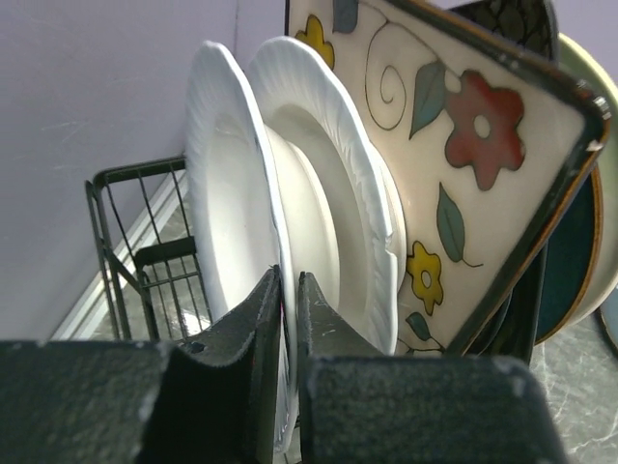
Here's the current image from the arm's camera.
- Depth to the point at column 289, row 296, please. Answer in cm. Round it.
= 11
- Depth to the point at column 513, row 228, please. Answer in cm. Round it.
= 12
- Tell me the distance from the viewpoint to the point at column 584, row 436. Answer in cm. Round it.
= 52
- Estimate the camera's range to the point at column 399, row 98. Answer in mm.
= 166
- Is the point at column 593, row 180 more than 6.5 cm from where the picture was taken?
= yes
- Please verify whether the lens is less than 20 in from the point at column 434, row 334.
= yes
